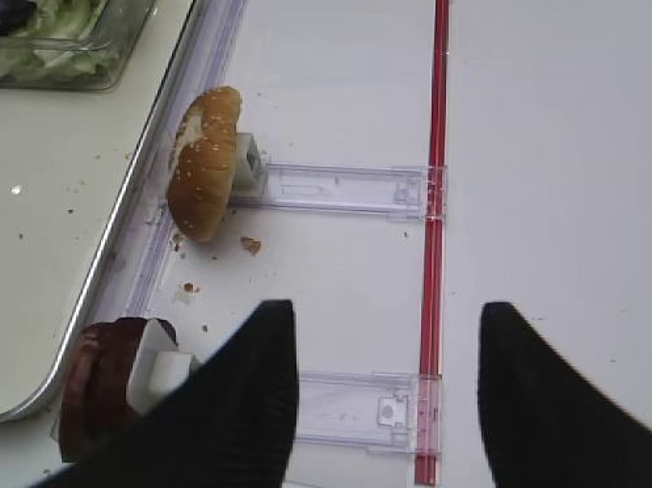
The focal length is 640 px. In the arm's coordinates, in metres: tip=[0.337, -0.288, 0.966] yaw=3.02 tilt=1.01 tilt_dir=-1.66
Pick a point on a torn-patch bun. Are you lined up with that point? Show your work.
Torn-patch bun: at (206, 163)
Going straight down, the gripper lands: below the picture
Error right in the picture: about -0.101 m
Error up in the picture: about 0.157 m
Picture right, in the arm's axes = (cos(yaw), sin(yaw)) = (cos(3.02), sin(3.02)) = (-0.993, 0.121)
Picture up, in the arm's axes = (-sin(yaw), cos(yaw)) = (-0.121, -0.993)
Move = error right * picture right + error up * picture up = -0.101 * (-0.993, 0.121) + 0.157 * (-0.121, -0.993) = (0.081, -0.168) m
Target = tip + move = (0.337, -0.288) + (0.081, -0.168) = (0.418, -0.456) m
Distance to move = sqrt(0.081^2 + (-0.168)^2) = 0.187 m
Lined up (within 0.02 m)? 0.187 >= 0.02, so no
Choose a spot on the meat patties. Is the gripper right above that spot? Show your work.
Meat patties: at (104, 385)
Going straight down, the gripper lands: below the picture
Error right in the picture: about -0.130 m
Error up in the picture: about 0.047 m
Picture right, in the arm's axes = (cos(yaw), sin(yaw)) = (cos(3.02), sin(3.02)) = (-0.993, 0.121)
Picture up, in the arm's axes = (-sin(yaw), cos(yaw)) = (-0.121, -0.993)
Move = error right * picture right + error up * picture up = -0.130 * (-0.993, 0.121) + 0.047 * (-0.121, -0.993) = (0.123, -0.062) m
Target = tip + move = (0.337, -0.288) + (0.123, -0.062) = (0.460, -0.350) m
Distance to move = sqrt(0.123^2 + (-0.062)^2) = 0.138 m
Lined up (within 0.02 m)? 0.138 >= 0.02, so no
